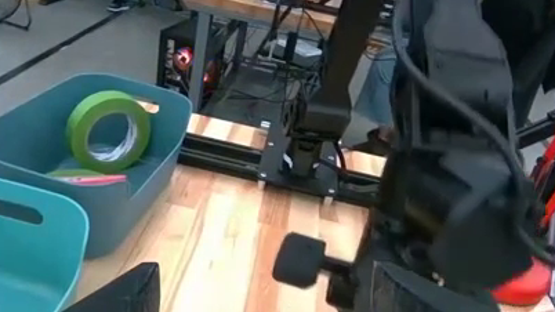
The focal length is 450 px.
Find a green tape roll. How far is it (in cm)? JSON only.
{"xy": [109, 102], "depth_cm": 60.2}
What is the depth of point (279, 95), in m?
2.66
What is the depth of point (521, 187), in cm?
25.6
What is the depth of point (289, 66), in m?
2.99
